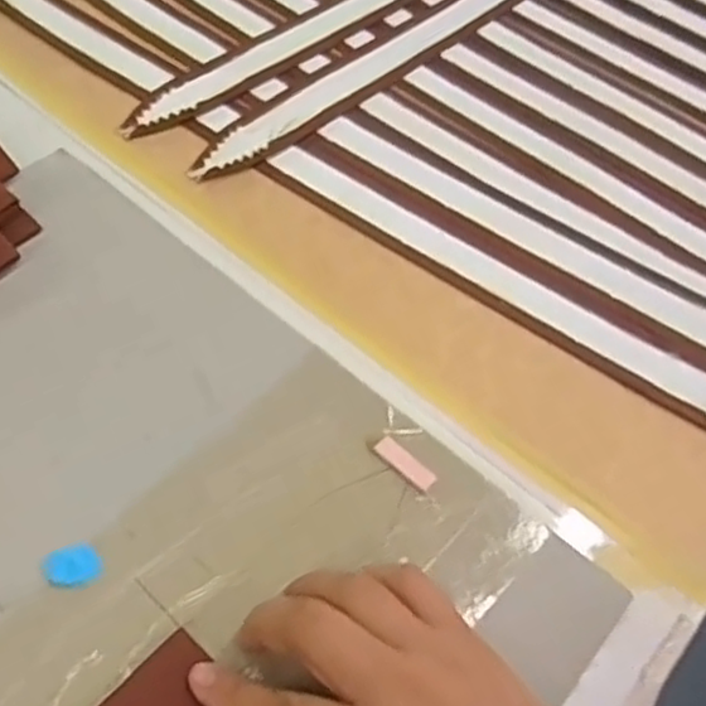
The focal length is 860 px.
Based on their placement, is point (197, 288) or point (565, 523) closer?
point (565, 523)

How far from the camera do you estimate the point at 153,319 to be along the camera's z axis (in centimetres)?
41.9

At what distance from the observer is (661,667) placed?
35.5 cm

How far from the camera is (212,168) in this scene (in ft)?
1.540

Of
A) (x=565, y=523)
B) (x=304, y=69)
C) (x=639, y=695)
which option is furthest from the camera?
(x=304, y=69)

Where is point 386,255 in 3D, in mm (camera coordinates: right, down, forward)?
(17, -52, 451)

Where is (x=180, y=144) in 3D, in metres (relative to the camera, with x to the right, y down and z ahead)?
(-0.098, -0.119, 0.476)

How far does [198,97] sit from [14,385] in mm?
211

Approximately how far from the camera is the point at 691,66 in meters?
0.575

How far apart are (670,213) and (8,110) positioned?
385mm

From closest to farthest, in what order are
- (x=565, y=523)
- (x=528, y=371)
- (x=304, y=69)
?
1. (x=565, y=523)
2. (x=528, y=371)
3. (x=304, y=69)

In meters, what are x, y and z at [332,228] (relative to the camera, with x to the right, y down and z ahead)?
(-0.012, -0.067, 0.458)

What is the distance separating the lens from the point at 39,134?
469 mm

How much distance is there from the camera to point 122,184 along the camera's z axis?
457 mm

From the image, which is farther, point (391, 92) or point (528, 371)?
point (391, 92)

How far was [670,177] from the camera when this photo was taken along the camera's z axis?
51.7 centimetres

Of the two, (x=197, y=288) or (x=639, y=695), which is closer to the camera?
(x=639, y=695)

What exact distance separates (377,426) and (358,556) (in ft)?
0.202

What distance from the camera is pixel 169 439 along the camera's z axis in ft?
1.265

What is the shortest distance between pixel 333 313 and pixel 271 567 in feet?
0.442

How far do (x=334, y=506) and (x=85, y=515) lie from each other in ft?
0.351

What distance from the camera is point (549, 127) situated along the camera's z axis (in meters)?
0.528

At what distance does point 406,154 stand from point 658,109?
0.171 meters
